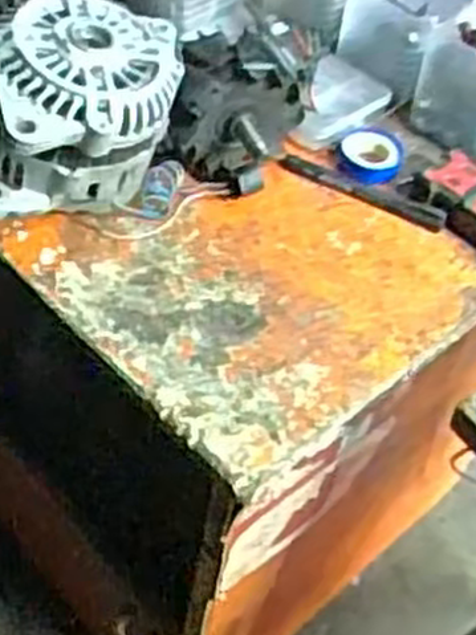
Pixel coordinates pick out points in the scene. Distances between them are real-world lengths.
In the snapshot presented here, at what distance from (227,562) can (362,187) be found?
31.4 centimetres

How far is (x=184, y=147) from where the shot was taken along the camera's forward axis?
0.769 m

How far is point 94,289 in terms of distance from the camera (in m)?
0.713

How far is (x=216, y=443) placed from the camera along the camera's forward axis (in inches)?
25.22

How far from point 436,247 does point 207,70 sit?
0.725 feet

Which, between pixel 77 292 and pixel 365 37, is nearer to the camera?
pixel 77 292

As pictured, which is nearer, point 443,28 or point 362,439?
point 362,439

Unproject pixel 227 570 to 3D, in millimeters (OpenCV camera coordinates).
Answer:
(-9, 183, 736)

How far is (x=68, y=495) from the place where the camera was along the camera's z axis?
3.518ft

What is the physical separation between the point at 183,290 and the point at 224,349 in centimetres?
6.0

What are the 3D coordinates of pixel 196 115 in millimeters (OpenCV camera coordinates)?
(-31, -153, 746)

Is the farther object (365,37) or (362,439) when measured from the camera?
(365,37)

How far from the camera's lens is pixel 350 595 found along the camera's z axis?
3.747ft

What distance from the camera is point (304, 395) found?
673mm

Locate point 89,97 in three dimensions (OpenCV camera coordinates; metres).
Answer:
(-0.100, -0.149, 0.658)

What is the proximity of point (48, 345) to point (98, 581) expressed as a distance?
27.7 centimetres

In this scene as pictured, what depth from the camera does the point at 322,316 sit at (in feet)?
2.365

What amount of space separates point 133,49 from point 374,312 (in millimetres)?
256

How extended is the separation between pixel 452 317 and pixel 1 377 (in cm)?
49.1

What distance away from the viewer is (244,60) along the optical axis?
2.428ft

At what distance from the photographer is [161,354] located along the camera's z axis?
26.75 inches
